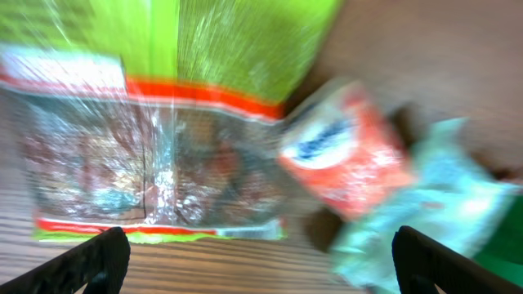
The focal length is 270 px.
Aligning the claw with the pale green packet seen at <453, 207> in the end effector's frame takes 119 mm to the right and 33 mm down.
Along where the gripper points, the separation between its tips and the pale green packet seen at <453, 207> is 60 mm.
